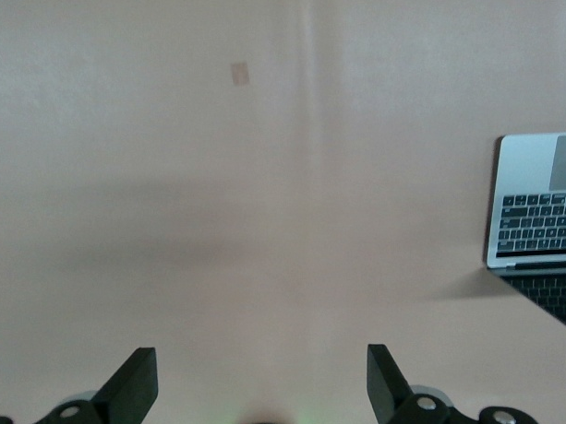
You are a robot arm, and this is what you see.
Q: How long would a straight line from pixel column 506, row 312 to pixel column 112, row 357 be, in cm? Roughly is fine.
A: 68cm
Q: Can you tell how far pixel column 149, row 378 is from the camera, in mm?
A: 143mm
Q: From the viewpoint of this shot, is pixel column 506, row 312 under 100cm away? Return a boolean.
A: true
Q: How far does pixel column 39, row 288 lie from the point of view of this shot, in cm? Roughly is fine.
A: 58cm
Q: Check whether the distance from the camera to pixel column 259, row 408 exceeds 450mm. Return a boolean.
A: true
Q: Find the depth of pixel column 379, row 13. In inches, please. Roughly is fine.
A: 19in
